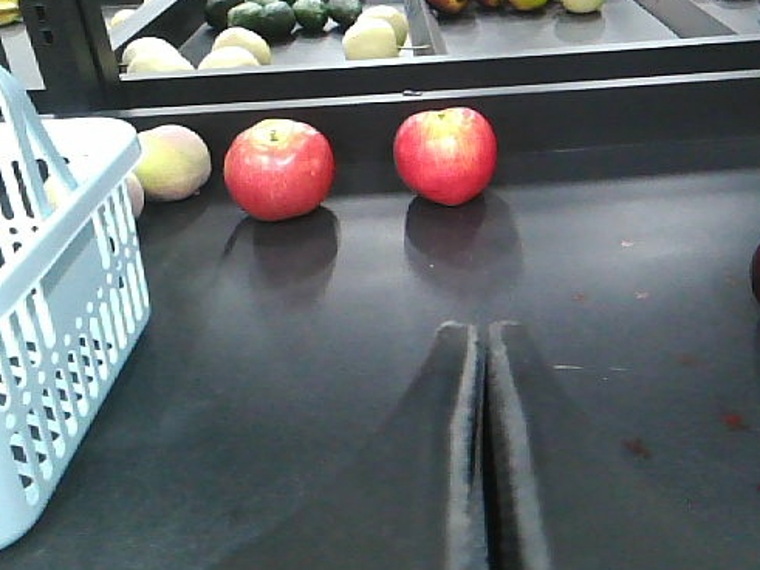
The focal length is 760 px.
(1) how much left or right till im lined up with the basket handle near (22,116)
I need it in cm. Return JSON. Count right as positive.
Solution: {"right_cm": -23.6}
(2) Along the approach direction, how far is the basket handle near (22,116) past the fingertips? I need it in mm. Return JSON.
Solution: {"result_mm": 295}
